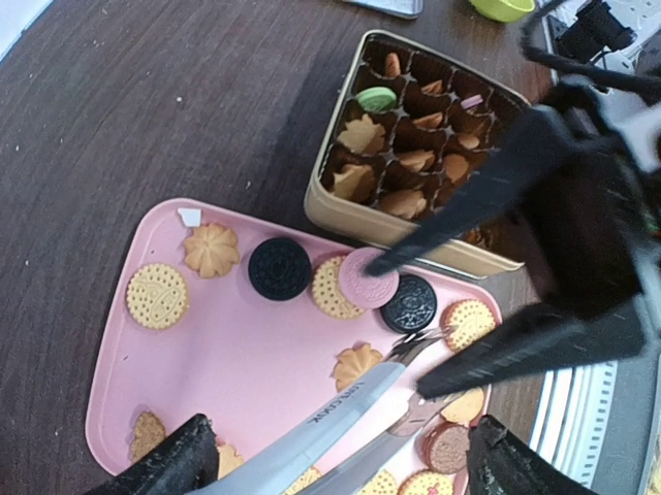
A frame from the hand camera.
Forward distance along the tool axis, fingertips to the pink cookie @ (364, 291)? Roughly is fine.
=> 16 centimetres
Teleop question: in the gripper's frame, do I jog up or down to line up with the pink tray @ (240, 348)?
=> down
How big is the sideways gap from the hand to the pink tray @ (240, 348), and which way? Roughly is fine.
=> 7 centimetres left
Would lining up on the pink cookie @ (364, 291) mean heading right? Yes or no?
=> yes
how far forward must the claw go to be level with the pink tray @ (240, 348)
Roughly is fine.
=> 13 centimetres
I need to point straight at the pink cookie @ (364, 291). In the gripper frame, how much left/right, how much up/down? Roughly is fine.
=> 1 centimetre right, 4 centimetres down
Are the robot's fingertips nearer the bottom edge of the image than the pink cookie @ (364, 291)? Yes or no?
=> yes
